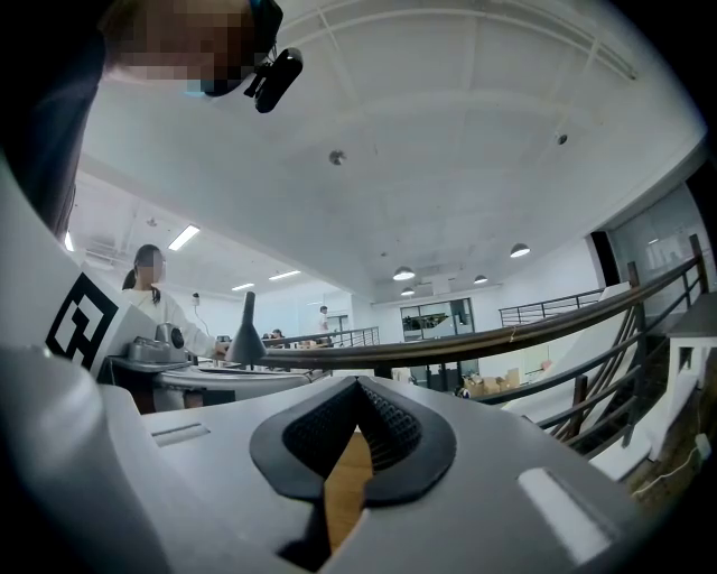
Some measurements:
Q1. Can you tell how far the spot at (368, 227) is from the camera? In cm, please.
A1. I'd estimate 356.8 cm.

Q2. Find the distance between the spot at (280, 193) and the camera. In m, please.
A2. I'd estimate 2.112 m.

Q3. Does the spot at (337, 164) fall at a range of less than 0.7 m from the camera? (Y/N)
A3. N

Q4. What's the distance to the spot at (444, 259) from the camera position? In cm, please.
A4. Its depth is about 515.9 cm.

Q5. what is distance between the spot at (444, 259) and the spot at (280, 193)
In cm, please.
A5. About 497.4 cm, straight-line.

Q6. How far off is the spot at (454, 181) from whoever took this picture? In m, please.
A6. 2.536 m.

